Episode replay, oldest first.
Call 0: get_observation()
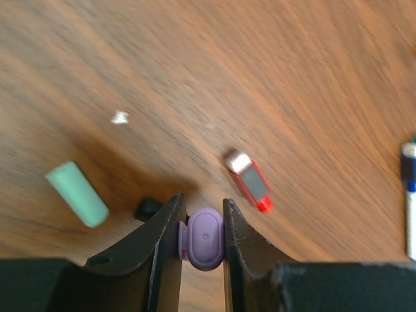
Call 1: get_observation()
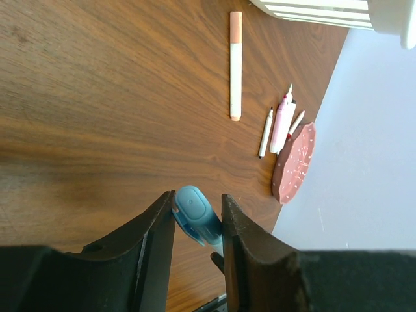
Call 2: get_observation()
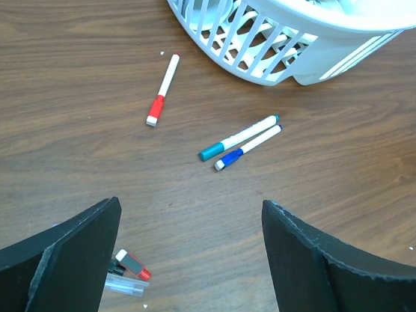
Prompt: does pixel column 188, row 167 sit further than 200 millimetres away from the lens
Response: yes

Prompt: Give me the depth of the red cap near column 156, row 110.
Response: approx. 351 millimetres

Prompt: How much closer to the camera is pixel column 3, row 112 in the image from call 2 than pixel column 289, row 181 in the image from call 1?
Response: 266 millimetres

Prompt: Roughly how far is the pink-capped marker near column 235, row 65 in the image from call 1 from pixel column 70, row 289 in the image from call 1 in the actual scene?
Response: approx. 282 millimetres

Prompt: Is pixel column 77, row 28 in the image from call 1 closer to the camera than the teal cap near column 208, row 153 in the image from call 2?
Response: yes

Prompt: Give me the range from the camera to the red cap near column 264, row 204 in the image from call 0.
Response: approx. 172 millimetres

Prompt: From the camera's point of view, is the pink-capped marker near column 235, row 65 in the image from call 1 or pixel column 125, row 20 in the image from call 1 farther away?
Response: the pink-capped marker near column 235, row 65 in the image from call 1

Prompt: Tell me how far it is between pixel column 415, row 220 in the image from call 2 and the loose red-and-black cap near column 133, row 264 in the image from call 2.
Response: approx. 385 millimetres

